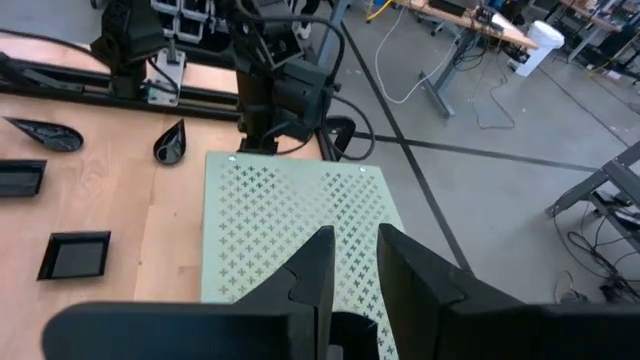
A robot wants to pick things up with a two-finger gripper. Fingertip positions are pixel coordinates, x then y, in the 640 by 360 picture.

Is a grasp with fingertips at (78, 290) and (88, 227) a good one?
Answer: Yes

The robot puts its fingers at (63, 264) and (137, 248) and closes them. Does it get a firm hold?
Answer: No

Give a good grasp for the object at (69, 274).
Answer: [[34, 259], [118, 256]]

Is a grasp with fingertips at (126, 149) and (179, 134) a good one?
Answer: No

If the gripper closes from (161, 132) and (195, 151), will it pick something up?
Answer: Yes

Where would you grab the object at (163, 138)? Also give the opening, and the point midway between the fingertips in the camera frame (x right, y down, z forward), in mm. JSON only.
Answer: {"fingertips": [[151, 132], [199, 153]], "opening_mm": 89, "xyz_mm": [-250, -68, 556]}

